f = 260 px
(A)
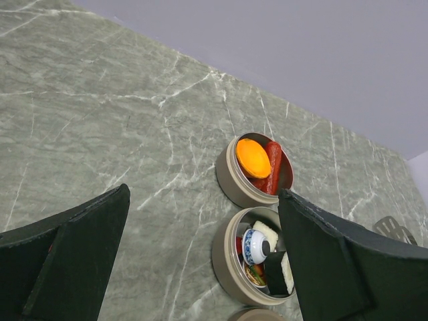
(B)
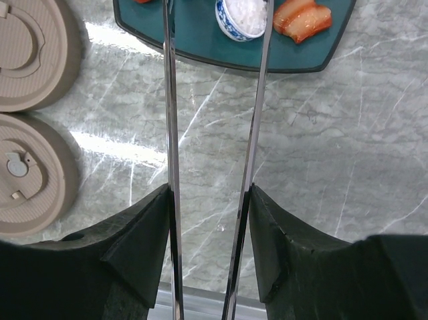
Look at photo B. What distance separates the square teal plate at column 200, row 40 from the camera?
0.204 metres.
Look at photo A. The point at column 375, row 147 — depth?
It's 0.750 metres away.
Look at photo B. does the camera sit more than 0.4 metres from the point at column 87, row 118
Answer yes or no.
no
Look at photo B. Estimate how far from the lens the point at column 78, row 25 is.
I'd say 0.219 metres.
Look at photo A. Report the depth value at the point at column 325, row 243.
I'd say 0.086 metres.
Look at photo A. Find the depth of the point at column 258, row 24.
It's 0.477 metres away.
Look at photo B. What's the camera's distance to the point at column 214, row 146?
It's roughly 0.242 metres from the lens.
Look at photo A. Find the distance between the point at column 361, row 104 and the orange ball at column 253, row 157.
Around 0.439 metres, point to point.
